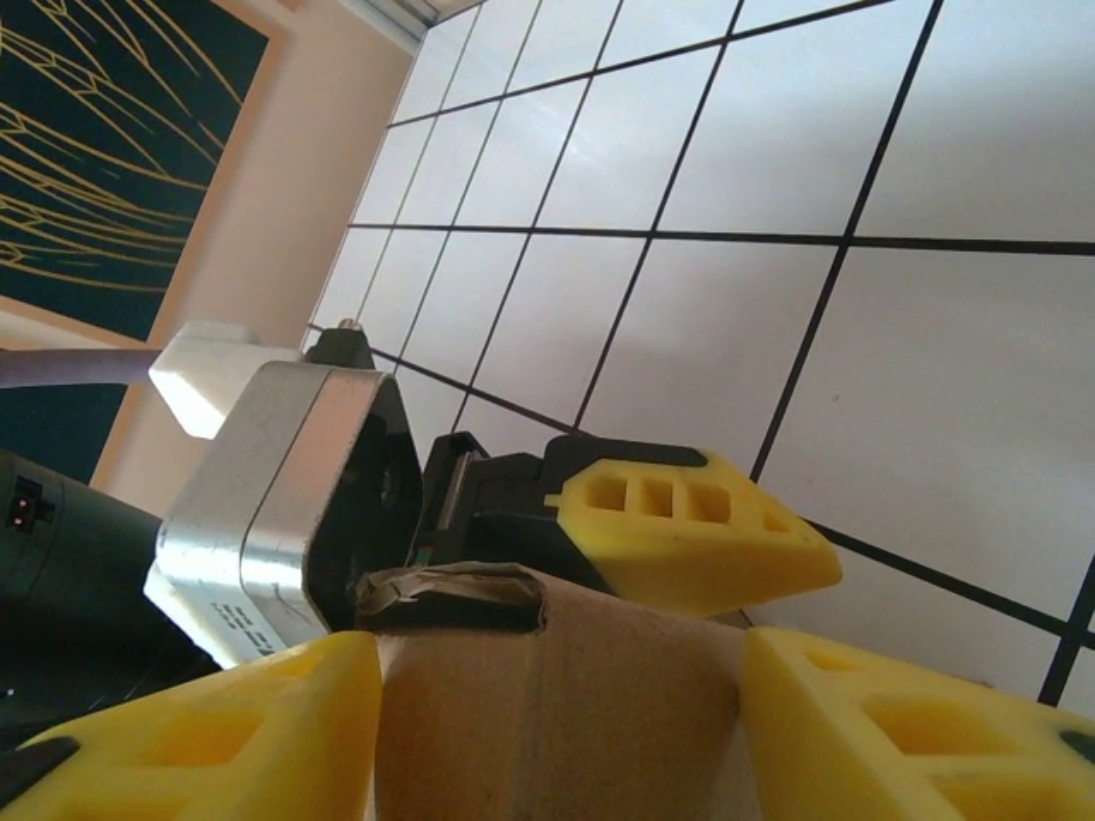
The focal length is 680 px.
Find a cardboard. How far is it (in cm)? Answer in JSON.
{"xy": [591, 708], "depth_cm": 8.4}
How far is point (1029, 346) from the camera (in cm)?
18.9
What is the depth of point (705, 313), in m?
0.281
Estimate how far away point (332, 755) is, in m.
0.075
